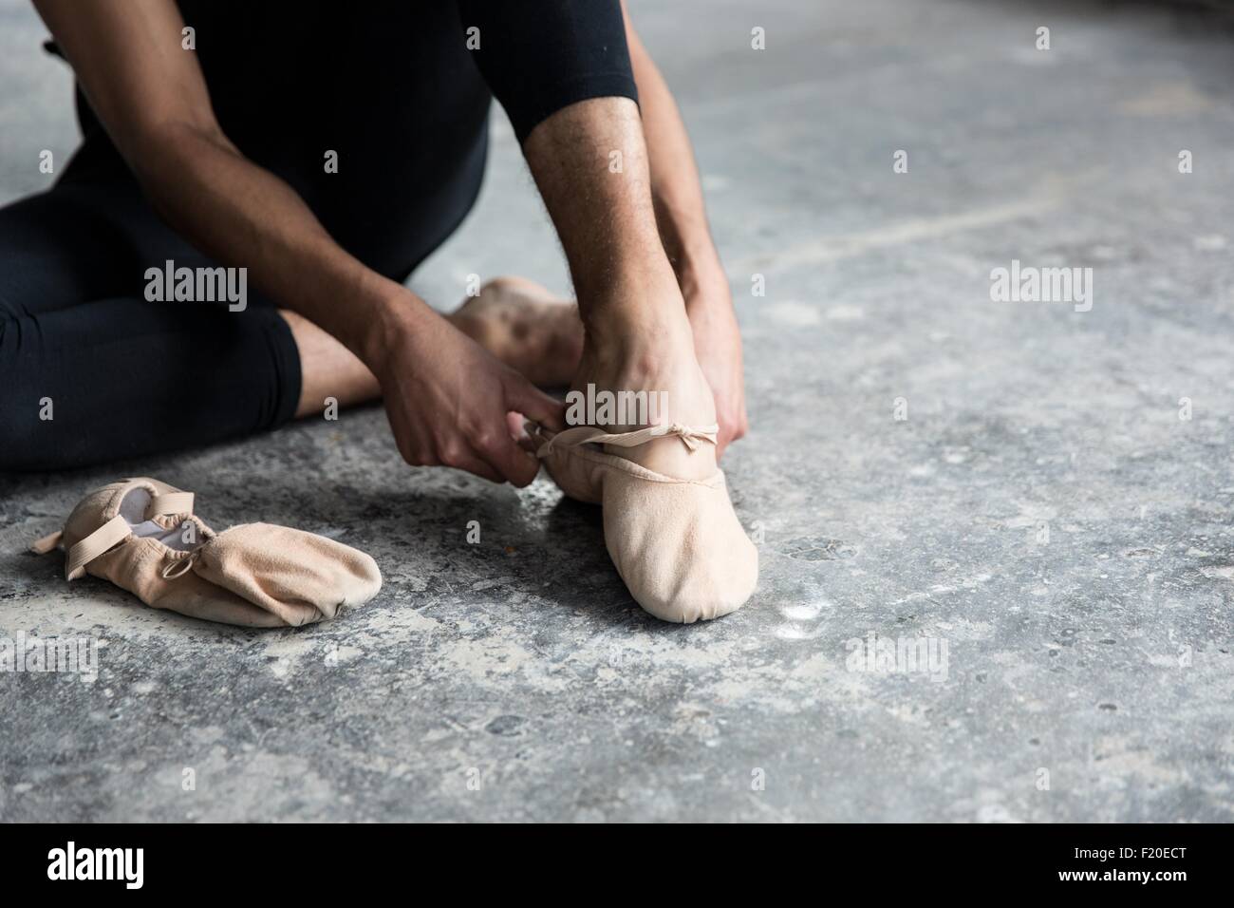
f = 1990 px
Input: Estimate the distance that separates the ballet slipper on floor seen at (x=210, y=561) and the surface at (x=944, y=482). Use metres. Reply in plain English.
Output: Just about 0.56 m.
Input: Which object lies further away from the lens, the ballet slipper on floor seen at (x=210, y=561) or the surface at (x=967, y=296)? Reply in plain English.
Output: Looks like the surface at (x=967, y=296).
Input: Now find how far the surface at (x=967, y=296) is from the surface at (x=38, y=520). Use metres. Reply in plain English.
Output: Around 0.89 m, point to point.
